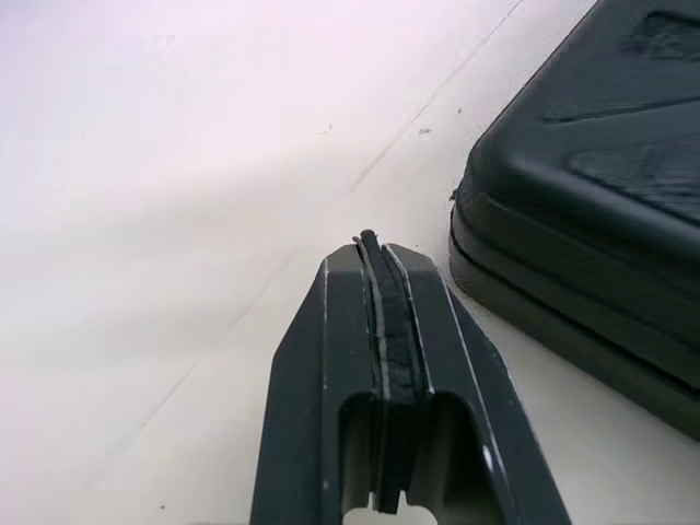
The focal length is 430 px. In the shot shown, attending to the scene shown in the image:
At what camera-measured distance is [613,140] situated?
87 millimetres

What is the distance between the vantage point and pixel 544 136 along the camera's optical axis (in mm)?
91

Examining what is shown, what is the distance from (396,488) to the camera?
0.210 feet

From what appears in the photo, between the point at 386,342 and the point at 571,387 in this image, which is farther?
the point at 571,387

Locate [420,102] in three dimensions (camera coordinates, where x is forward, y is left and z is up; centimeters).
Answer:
(17.8, -2.9, 6.6)

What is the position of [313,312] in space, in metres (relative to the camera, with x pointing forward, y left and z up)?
(0.067, 0.006, -0.008)

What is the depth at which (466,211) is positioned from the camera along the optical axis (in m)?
0.10

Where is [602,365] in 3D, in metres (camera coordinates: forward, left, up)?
(0.098, -0.058, -0.025)

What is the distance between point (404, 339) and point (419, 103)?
0.460ft

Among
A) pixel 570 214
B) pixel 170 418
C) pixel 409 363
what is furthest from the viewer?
pixel 170 418

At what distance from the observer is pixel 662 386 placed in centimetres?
9.0

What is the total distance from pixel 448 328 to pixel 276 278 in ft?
0.29

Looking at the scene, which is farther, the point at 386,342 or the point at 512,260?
the point at 512,260

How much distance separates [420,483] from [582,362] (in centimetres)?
6.1

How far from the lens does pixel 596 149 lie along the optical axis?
8.7cm

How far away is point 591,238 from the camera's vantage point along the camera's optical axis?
82 mm

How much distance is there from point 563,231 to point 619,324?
0.02m

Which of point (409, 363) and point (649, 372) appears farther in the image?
point (649, 372)

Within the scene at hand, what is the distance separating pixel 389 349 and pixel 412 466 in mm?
18

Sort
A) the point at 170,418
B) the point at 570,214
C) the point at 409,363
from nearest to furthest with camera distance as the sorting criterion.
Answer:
1. the point at 409,363
2. the point at 570,214
3. the point at 170,418

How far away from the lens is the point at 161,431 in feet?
0.41

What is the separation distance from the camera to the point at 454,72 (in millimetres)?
186

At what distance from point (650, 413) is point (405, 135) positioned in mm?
120
